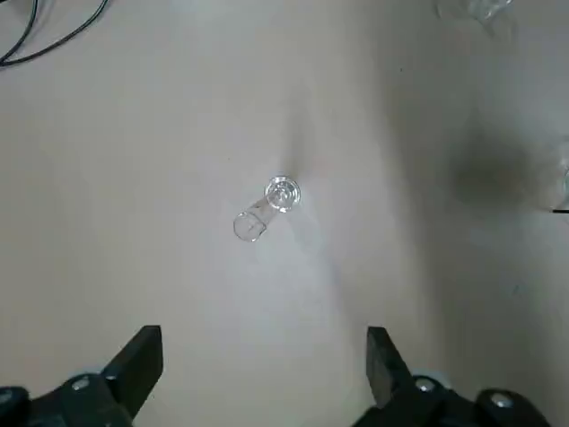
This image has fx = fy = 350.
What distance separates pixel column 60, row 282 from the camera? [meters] 0.673
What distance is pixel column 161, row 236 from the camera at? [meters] 0.627
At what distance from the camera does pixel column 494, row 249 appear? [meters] 0.556
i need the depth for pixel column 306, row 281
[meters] 0.608
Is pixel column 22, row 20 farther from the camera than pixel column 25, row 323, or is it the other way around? pixel column 25, row 323
